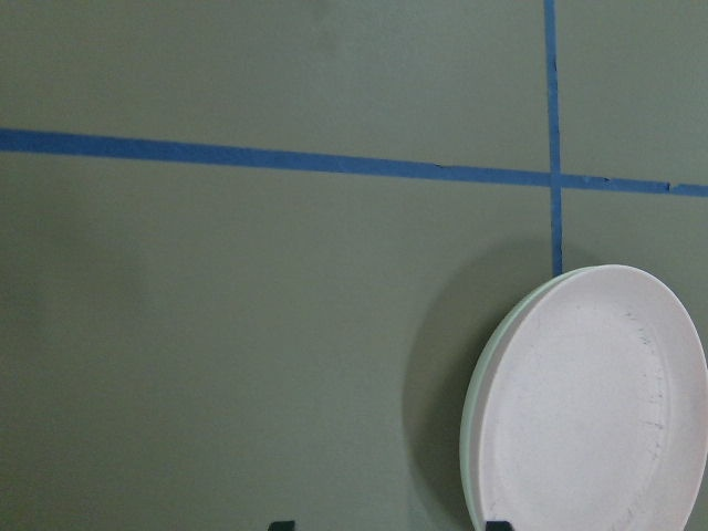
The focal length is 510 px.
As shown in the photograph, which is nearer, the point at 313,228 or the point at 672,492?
the point at 313,228

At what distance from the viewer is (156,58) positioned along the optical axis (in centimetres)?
26.2

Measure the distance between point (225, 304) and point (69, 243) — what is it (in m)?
0.080

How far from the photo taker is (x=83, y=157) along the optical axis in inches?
9.78

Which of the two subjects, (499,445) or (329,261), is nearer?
(329,261)

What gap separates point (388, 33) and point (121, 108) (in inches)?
6.42

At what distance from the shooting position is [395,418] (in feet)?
1.039

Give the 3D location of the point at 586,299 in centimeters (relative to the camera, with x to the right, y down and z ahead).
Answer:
(16.0, 2.2, 35.2)

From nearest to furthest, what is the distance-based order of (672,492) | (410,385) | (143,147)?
(143,147) < (410,385) < (672,492)

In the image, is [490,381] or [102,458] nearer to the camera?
[102,458]

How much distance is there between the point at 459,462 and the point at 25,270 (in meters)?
0.273

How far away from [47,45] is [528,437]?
356 millimetres

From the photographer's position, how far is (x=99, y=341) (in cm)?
25.1

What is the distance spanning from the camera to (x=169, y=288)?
0.264 metres

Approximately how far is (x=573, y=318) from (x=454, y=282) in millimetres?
94

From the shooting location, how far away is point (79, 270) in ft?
0.813

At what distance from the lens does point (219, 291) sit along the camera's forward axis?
27.4 cm

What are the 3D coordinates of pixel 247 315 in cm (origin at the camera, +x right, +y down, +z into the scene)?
(-5.8, 2.6, 28.0)

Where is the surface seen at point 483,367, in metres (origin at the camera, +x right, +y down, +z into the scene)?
(0.078, 0.060, 0.308)

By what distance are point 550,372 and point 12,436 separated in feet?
1.029

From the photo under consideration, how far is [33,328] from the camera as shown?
0.240 meters

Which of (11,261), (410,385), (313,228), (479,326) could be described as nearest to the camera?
(11,261)

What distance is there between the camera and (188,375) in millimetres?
268
